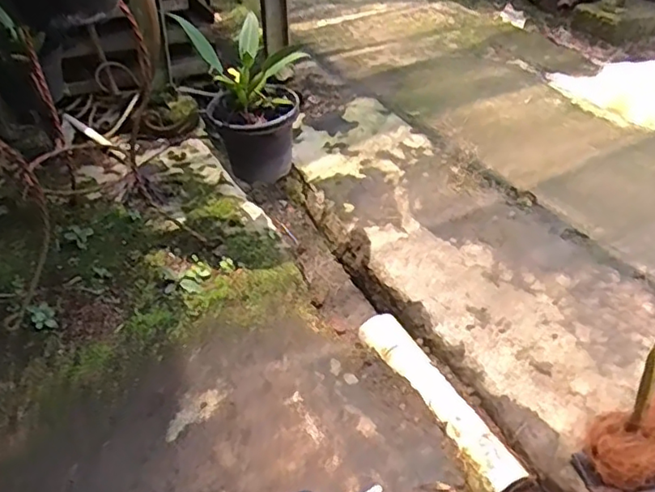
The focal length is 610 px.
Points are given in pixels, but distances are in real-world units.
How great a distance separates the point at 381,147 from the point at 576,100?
25.82 inches

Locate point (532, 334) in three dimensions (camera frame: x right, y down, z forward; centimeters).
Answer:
(36.6, 15.8, 108.9)

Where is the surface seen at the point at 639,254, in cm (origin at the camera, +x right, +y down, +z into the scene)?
(63.5, 1.8, 124.6)

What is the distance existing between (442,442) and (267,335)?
35.6 cm

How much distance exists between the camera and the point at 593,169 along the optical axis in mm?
1528

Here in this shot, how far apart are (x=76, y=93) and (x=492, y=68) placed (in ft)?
4.29

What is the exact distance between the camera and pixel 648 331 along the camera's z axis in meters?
1.08

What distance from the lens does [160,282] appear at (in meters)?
1.22

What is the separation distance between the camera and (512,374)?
3.359 feet

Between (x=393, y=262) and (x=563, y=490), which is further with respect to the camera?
(x=393, y=262)

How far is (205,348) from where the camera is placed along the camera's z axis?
1093 millimetres

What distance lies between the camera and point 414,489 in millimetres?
886

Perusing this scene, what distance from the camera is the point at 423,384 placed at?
41.29 inches

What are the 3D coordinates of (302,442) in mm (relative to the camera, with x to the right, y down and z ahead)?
(-39, 305, 940)

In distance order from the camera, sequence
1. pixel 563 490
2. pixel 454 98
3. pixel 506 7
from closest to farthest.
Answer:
1. pixel 563 490
2. pixel 454 98
3. pixel 506 7

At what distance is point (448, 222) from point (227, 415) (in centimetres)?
66.4

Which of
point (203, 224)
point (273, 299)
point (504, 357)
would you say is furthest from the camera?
point (203, 224)

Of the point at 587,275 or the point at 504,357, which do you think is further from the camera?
the point at 587,275

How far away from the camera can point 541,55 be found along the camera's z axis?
2.13 meters

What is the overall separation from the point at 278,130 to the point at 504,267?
53.0 cm

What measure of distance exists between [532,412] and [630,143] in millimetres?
974

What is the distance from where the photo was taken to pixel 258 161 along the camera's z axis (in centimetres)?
109.0
